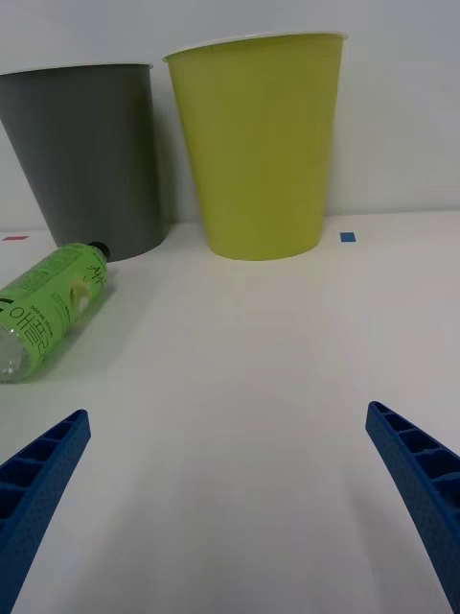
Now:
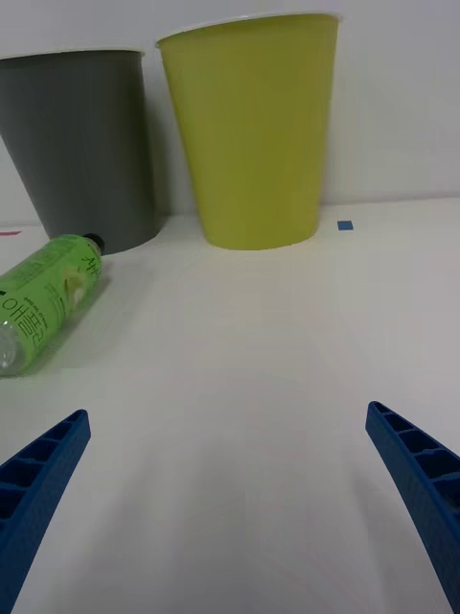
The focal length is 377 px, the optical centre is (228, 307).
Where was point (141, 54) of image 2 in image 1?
[149, 66]
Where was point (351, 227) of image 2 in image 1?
[353, 239]
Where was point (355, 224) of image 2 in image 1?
[357, 236]
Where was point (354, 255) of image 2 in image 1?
[356, 267]
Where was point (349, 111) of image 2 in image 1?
[353, 123]
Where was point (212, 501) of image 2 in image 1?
[208, 511]
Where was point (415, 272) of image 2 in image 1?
[416, 285]
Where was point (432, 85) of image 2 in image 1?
[436, 99]
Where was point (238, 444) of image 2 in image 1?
[235, 455]
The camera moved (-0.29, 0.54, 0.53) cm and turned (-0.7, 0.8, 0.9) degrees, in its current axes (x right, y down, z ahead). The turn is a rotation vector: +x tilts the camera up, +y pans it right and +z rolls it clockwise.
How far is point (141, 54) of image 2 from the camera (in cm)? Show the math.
Same point in image 1: (149, 66)
Lens distortion: small
Without the rotation = (149, 66) rotated by (0.7, -0.8, -0.9) degrees = (139, 60)
Shift in y = 60 - 54 = 6 px, too small to triangulate
Estimated depth ~ 46.1 cm
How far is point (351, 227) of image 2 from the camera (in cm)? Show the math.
Same point in image 1: (353, 239)
Lens distortion: small
Without the rotation = (353, 239) rotated by (0.7, -0.8, -0.9) degrees = (346, 233)
Shift in y = 233 - 227 = 6 px, too small to triangulate
Estimated depth ~ 49.9 cm
